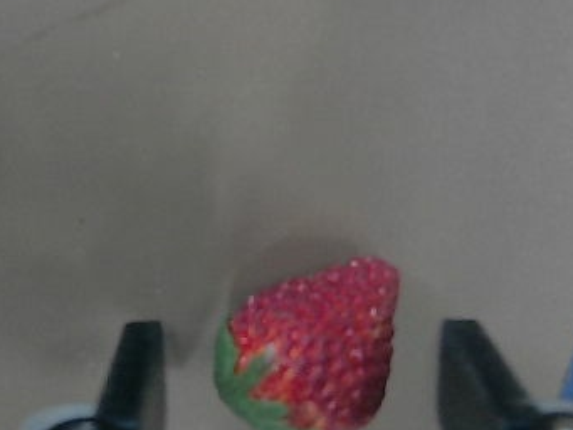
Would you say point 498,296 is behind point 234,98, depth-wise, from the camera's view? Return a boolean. True
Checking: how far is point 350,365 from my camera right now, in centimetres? Approx. 13.7 cm.
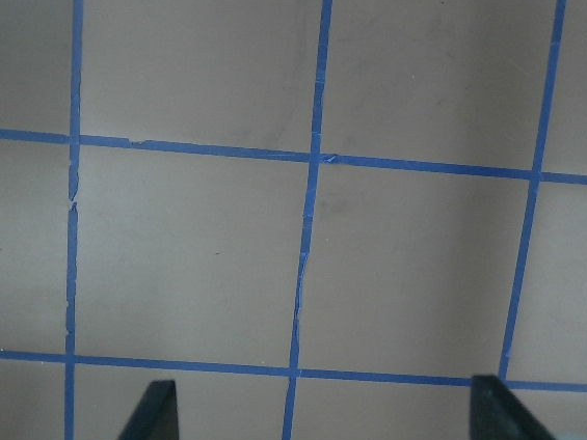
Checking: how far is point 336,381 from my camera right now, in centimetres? Approx. 54.1 cm.
